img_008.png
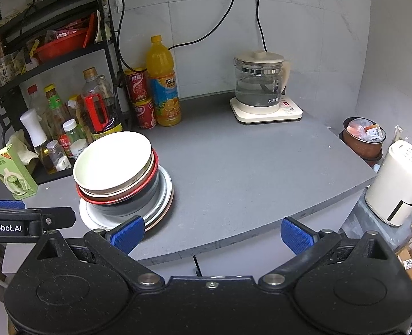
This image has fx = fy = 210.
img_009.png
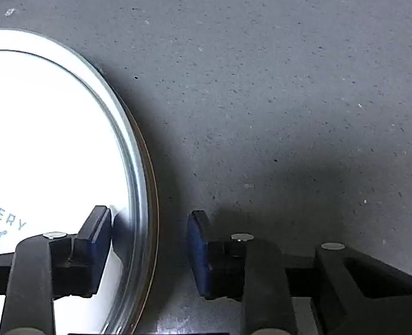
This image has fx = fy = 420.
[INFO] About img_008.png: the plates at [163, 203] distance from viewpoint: 371 mm
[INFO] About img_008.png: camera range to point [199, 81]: 672 mm
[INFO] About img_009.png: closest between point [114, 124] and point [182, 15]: point [114, 124]
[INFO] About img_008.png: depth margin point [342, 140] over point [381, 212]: 287 mm
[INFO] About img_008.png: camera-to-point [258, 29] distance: 592 mm
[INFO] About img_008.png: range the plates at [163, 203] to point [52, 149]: 368 mm
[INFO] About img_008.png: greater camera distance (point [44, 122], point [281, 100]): point [281, 100]
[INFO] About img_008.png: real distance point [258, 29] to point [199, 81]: 278 mm
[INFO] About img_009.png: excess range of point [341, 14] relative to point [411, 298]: 148 mm
